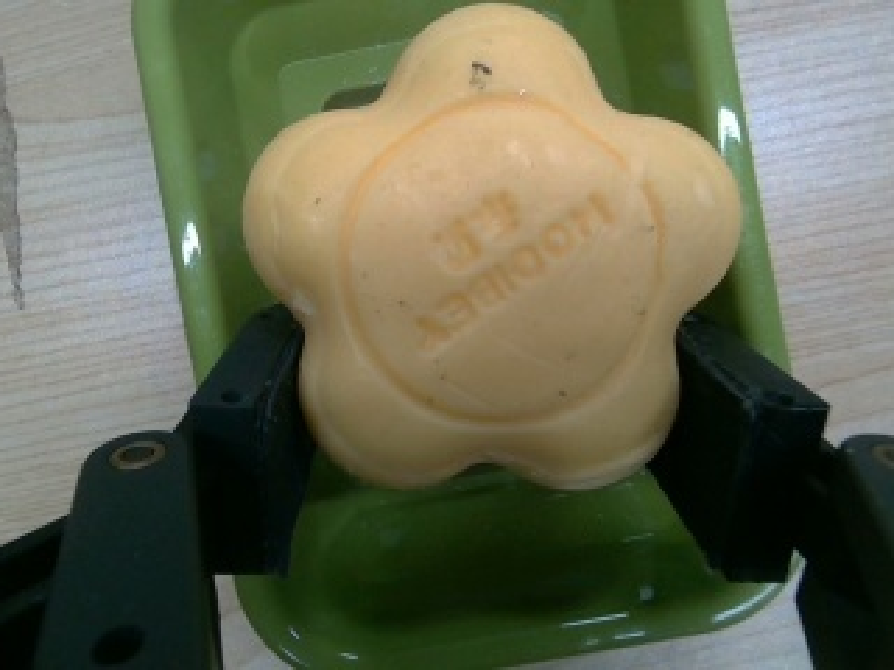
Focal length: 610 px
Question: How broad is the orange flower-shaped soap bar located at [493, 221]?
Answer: 54mm.

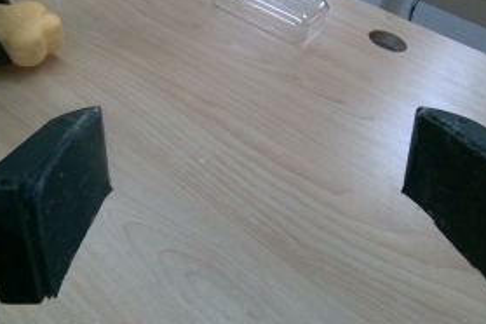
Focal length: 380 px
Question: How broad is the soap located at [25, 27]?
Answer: 46mm.

